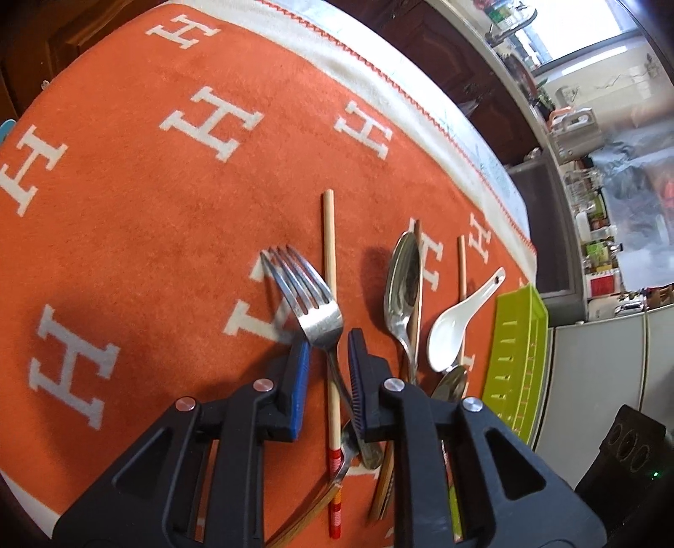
the spot at (469,135) camera distance (cm) = 33
the spot at (421,291) depth value (cm) = 18
closer one (the spot at (395,77), the spot at (239,460)) = spot at (239,460)
farther item, the spot at (402,372) vs the spot at (507,378) = spot at (507,378)
the spot at (371,169) z distance from camera (cm) = 18
